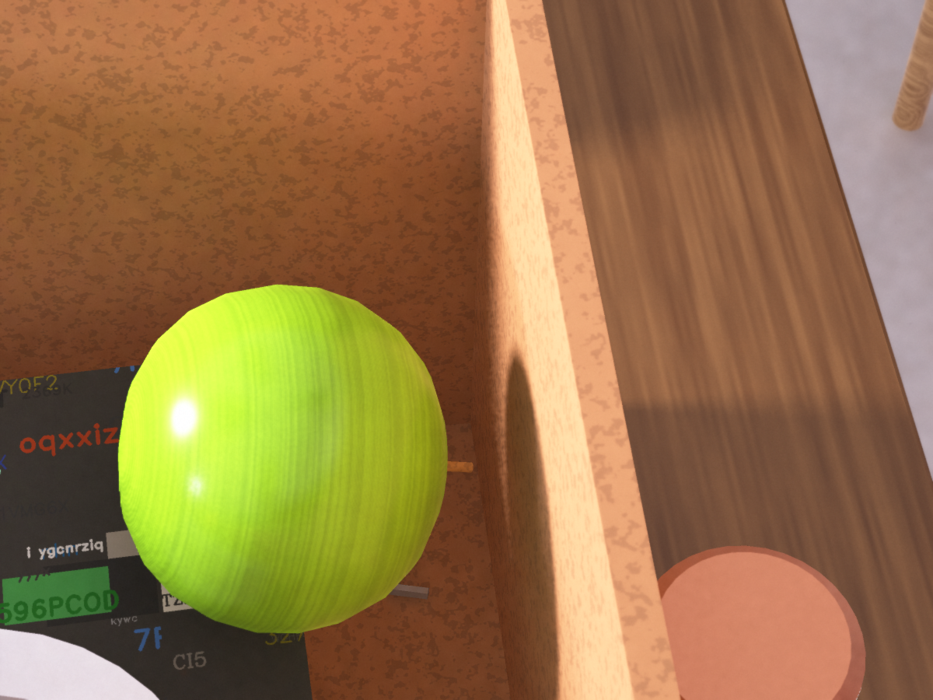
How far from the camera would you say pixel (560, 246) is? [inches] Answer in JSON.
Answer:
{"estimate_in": 16.2}
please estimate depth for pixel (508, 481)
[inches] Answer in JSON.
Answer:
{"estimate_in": 21.4}
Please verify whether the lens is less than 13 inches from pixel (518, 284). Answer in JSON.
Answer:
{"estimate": false}
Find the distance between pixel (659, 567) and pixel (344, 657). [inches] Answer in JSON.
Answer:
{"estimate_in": 4.0}
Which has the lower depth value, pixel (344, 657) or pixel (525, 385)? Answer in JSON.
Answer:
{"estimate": "pixel (525, 385)"}
